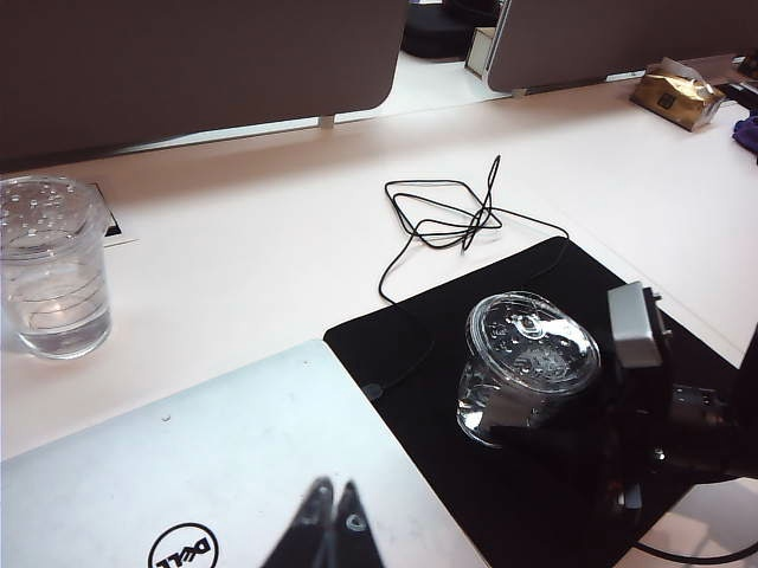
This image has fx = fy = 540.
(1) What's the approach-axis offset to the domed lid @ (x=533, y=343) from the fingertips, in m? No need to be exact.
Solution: Roughly 0.25 m
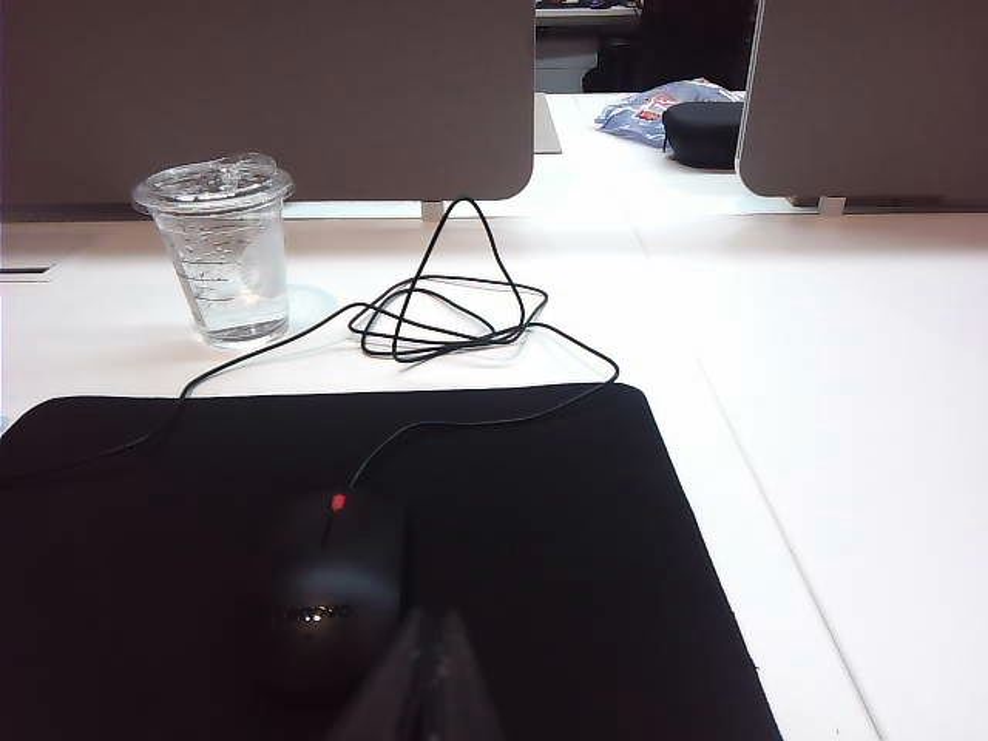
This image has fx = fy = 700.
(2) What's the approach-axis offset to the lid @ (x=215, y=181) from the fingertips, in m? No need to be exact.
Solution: Roughly 0.38 m
